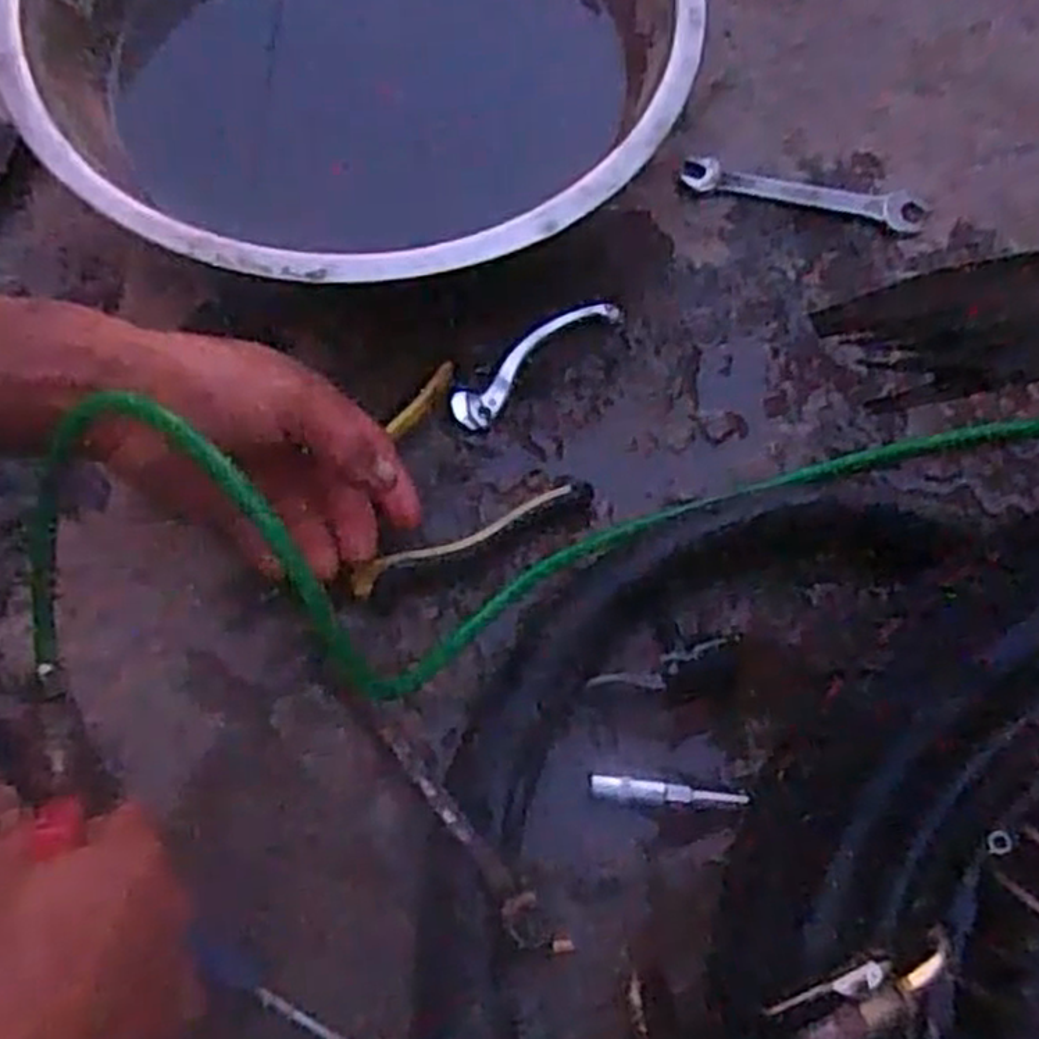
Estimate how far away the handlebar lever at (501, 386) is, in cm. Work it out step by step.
Edge pixels: (456, 424), (609, 303)
Actual span across the line of sight ≈ 11.1 cm
Span in pixels = √((609 − 456)² + (424 − 303)²) = 195 px
Focal length ≈ 1030 px
Depth = focal length × actual span / span in pixels = 1030 × 11.1 / 195 = 58.6 cm
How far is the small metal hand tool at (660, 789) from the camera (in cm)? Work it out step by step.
Edge pixels: (590, 786), (750, 802)
Actual span across the line of sight ≈ 7.9 cm
Span in pixels = √((750 − 590)² + (802 − 786)²) = 161 px
Depth = focal length × actual span / span in pixels = 1030 × 7.9 / 161 = 50.5 cm
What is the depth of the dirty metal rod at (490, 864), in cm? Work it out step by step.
Edge pixels: (356, 698), (553, 954)
Actual span across the line of sight ≈ 15.5 cm
Span in pixels = √((553 − 356)² + (954 − 698)²) = 323 px
Depth = focal length × actual span / span in pixels = 1030 × 15.5 / 323 = 49.4 cm
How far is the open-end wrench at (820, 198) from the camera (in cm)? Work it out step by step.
Edge pixels: (680, 168), (923, 218)
Actual span across the line of sight ≈ 15.5 cm
Span in pixels = √((923 − 680)² + (218 − 168)²) = 248 px
Depth = focal length × actual span / span in pixels = 1030 × 15.5 / 248 = 64.4 cm
